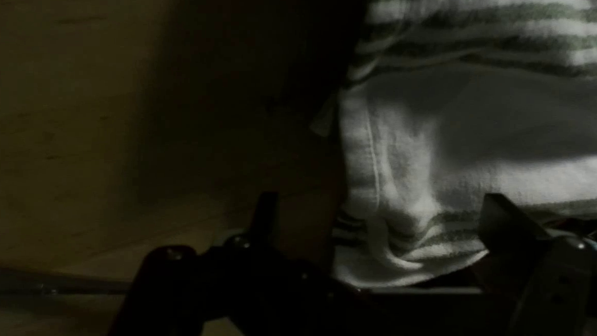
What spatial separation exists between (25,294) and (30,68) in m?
0.099

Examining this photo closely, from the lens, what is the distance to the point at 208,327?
20.9 cm

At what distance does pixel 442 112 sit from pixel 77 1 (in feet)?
0.488

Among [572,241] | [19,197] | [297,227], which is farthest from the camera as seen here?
[297,227]

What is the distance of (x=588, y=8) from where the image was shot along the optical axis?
158mm

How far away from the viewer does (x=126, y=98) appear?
14.6 centimetres

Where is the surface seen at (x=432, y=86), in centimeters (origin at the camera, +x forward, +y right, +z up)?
(16.2, 5.8, 3.5)

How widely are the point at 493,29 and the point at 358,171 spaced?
0.073m

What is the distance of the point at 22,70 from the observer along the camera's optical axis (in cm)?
13.2

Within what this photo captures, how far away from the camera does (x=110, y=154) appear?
0.502 feet

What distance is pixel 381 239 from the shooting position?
0.190 m

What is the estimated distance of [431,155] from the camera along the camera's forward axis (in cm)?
17.7

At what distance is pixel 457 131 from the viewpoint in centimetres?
17.8

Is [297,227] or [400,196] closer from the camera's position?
[400,196]

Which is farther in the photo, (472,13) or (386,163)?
(386,163)

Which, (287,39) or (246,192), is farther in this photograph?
(246,192)

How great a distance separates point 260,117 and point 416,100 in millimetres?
68

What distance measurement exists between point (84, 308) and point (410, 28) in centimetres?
18.6

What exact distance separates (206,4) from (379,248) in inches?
5.40

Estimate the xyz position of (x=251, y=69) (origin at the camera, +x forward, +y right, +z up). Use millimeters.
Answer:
(155, -19, 40)

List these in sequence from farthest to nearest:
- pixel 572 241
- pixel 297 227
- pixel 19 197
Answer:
1. pixel 297 227
2. pixel 19 197
3. pixel 572 241

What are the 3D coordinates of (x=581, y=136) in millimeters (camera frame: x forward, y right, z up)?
(199, 152, 17)

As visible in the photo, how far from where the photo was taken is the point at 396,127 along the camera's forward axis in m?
0.160
